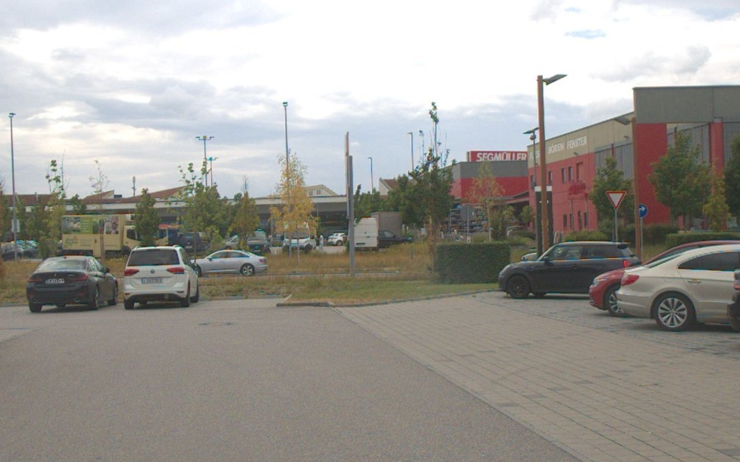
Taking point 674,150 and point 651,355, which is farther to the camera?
point 674,150

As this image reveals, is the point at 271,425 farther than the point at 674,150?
No

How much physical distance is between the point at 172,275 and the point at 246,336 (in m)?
10.5

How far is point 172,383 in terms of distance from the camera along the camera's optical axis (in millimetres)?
10577

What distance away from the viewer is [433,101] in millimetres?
35012

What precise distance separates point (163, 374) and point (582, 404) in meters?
4.85

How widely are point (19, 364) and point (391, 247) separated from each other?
60409 millimetres

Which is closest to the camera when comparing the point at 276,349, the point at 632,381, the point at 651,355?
the point at 632,381

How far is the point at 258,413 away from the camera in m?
8.76

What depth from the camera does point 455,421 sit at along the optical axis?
8547 millimetres

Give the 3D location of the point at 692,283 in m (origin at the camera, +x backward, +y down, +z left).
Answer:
(-16.55, 0.84, -5.37)

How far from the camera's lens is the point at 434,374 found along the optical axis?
453 inches

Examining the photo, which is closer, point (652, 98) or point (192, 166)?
point (192, 166)

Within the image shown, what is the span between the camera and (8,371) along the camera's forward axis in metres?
11.5

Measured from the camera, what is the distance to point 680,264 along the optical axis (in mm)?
16504

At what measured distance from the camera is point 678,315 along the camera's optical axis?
16693 millimetres

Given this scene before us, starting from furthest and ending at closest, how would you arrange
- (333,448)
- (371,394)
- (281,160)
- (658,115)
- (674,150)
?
(658,115), (674,150), (281,160), (371,394), (333,448)

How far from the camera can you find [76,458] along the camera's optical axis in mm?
6879

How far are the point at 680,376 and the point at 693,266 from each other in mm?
5880

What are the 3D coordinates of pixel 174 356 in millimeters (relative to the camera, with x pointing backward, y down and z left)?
(-13262, 1625, 2664)

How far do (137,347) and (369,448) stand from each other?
7834 mm

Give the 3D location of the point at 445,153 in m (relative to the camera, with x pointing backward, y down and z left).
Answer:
(-35.54, -2.67, -2.72)

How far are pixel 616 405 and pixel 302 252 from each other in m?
61.8
